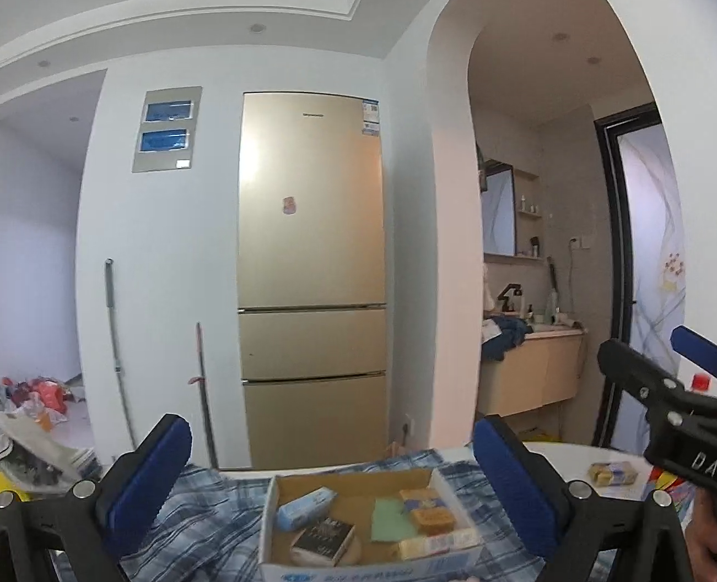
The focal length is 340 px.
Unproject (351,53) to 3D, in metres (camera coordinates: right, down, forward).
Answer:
(-0.010, -1.469, 1.714)

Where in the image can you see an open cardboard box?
(367, 572)

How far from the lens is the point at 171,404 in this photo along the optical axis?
57.27 inches

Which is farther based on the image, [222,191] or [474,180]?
[222,191]

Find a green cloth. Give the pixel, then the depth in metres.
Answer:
(389, 520), 0.367 metres

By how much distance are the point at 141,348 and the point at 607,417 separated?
2719 millimetres

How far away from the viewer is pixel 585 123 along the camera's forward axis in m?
1.688

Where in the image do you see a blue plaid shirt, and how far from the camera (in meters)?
(218, 547), 0.282 meters

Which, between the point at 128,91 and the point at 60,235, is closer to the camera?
the point at 128,91

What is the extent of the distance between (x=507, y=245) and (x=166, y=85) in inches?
88.58

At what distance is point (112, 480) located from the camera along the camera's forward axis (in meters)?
0.060

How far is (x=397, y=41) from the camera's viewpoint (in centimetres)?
157.7

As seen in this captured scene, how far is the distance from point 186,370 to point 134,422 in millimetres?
442

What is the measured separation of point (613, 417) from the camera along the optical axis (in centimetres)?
157.2

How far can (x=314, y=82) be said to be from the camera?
1.655 meters

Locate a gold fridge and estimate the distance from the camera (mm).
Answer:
(312, 277), 1147 mm

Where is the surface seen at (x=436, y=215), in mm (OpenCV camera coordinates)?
(327, -320, 1374)

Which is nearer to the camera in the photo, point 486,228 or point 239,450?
point 239,450

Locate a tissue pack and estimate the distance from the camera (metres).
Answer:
(306, 506), 0.349 metres

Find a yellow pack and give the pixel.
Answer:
(612, 473)

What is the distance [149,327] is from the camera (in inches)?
56.12

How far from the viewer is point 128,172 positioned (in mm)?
1367

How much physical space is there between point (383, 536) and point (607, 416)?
2067 millimetres
